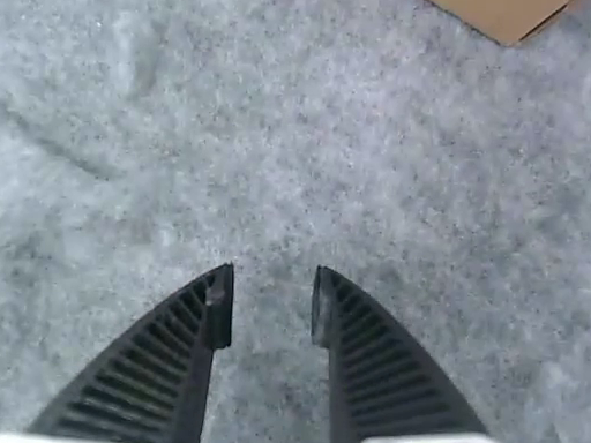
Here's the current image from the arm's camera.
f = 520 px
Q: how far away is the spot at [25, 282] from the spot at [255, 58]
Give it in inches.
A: Estimated: 3.4 inches.
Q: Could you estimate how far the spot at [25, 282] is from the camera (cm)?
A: That's 13.5 centimeters.
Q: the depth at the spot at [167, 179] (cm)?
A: 14.3 centimeters or so.
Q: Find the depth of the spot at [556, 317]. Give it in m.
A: About 0.155 meters.
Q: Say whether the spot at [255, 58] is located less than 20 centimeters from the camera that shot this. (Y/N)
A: Y.
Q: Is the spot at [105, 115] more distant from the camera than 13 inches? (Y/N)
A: N.
